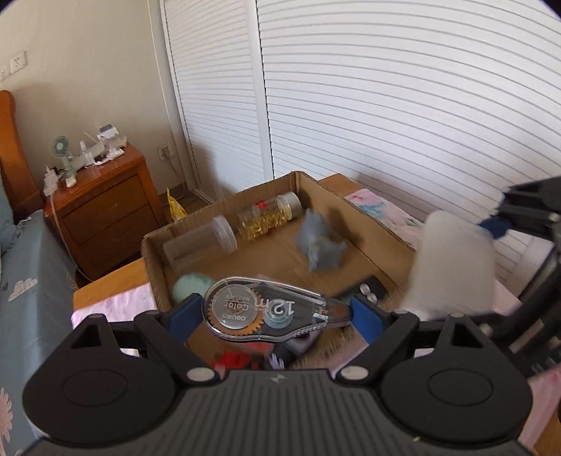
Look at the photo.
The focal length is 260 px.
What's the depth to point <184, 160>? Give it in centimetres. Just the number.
143.3
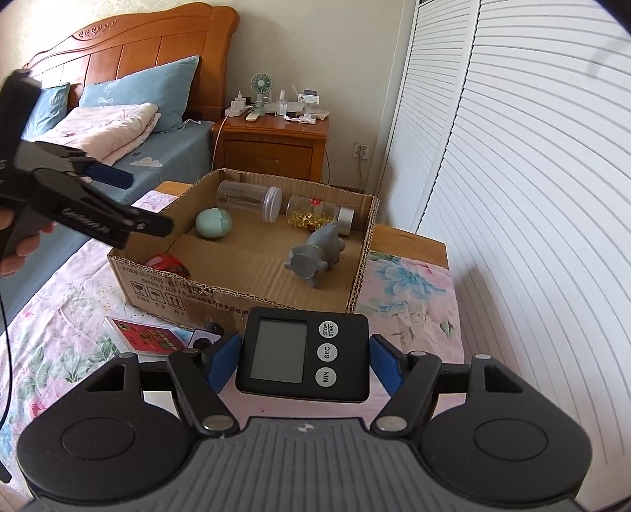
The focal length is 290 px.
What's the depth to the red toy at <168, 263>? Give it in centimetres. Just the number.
30.6
